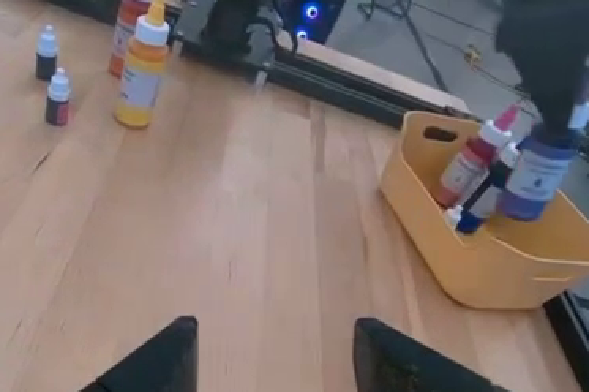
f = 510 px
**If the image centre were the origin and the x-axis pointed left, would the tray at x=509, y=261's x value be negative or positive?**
negative

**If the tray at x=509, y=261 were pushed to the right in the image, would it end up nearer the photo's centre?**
no

